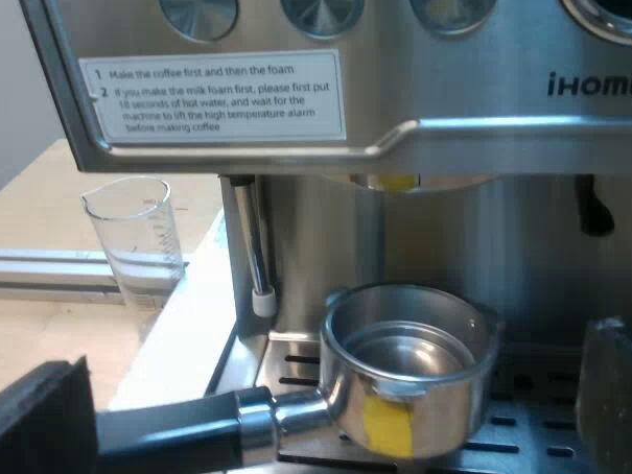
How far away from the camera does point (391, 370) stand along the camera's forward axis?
231 millimetres

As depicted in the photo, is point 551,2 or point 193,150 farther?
point 193,150

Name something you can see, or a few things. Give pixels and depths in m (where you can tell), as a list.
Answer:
- measuring glass (136, 242)
- steam wand (253, 247): 0.329 m
- drip tray (548, 425): 0.306 m
- metal holder (410, 359): 0.235 m
- espresso machine (470, 139): 0.167 m

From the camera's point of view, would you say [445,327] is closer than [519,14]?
No

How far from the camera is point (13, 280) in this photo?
1.660 ft

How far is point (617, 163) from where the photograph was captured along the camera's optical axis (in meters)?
0.164

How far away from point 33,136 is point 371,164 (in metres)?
0.966

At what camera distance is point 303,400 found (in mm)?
217

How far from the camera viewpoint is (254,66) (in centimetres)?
16.5

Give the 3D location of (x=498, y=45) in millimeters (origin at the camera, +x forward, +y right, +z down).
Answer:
(152, 43, -45)

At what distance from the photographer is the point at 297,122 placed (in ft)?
0.564

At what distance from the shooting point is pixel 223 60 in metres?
0.165

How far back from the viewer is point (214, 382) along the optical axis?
0.356m

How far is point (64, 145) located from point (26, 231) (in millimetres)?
183

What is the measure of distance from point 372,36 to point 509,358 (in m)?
0.235

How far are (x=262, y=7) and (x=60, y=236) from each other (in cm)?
48.5

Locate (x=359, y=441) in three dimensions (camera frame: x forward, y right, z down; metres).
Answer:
(0.207, 0.014, 0.066)

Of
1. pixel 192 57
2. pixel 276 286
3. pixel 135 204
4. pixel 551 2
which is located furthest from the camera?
pixel 135 204
